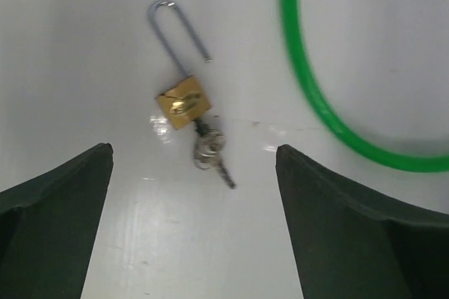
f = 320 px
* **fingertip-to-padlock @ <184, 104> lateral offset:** Left by 0.006 metres.
